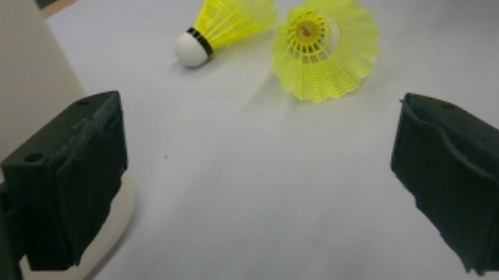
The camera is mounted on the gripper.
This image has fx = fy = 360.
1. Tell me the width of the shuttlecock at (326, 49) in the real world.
About 6.1 centimeters
